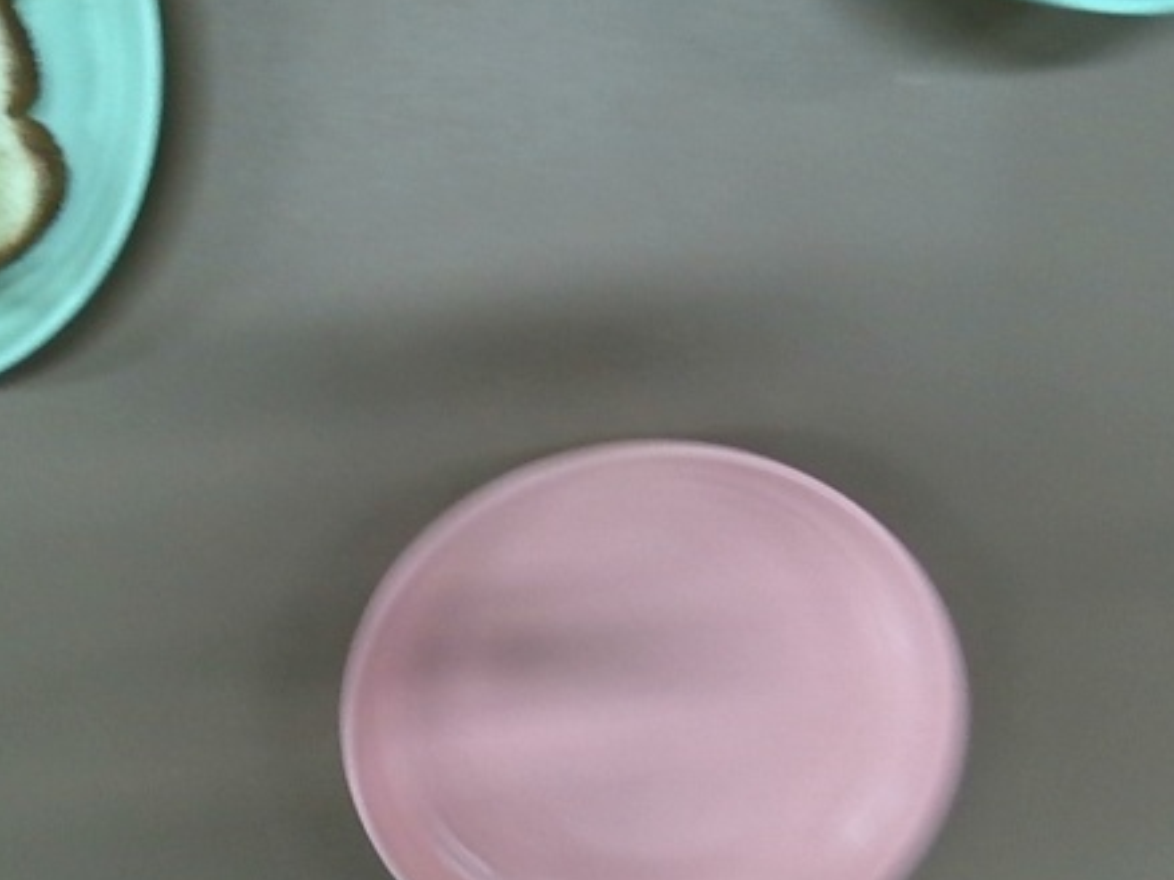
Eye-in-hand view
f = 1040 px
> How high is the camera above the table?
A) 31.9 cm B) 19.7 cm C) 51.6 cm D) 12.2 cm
A
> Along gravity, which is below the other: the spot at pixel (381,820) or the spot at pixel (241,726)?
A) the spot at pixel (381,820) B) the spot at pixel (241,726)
B
